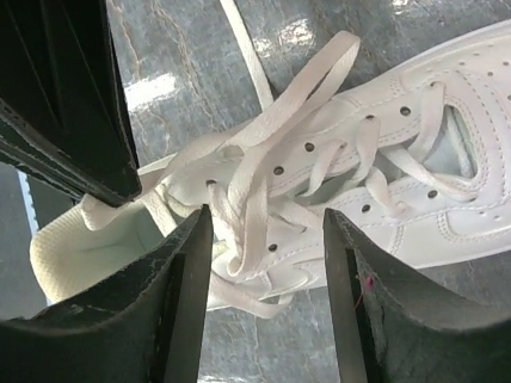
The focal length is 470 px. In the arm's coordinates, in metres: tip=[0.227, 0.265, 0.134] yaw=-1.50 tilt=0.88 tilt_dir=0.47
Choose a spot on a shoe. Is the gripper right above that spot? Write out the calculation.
Shoe: at (494, 141)
Going straight down, the gripper lands at: (299, 208)
Offset right in the picture ≈ 0.066 m
Offset up in the picture ≈ 0.024 m
Picture right, in the arm's axes = (cos(yaw), sin(yaw)) = (cos(-1.50), sin(-1.50)) = (0.071, -0.997)
Picture up, in the arm's axes = (-sin(yaw), cos(yaw)) = (0.997, 0.071)
Move = offset right * picture right + offset up * picture up = 0.066 * (0.071, -0.997) + 0.024 * (0.997, 0.071) = (0.029, -0.064) m
Goal = tip + move = (0.227, 0.265) + (0.029, -0.064) = (0.256, 0.201) m
Distance to move = sqrt(0.029^2 + (-0.064)^2) = 0.070 m
Lined up (within 0.02 m)? 0.070 >= 0.02, so no
